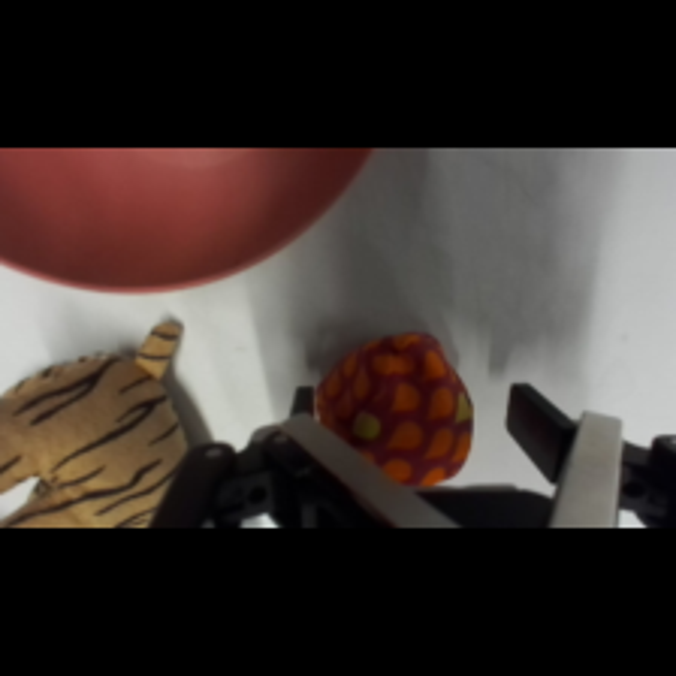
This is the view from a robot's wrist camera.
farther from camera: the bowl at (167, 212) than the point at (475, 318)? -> no
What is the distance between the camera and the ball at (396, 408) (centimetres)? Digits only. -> 12.9
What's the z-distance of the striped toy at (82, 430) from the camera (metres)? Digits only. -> 0.136
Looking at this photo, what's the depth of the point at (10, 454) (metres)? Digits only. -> 0.124
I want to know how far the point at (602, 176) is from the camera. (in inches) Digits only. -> 5.7
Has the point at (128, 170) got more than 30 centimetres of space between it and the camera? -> no
